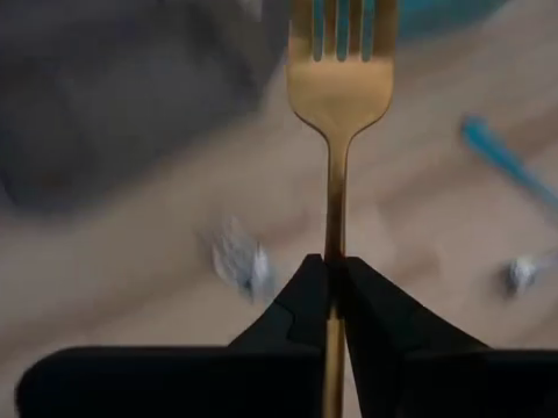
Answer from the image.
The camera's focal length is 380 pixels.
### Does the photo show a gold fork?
Yes.

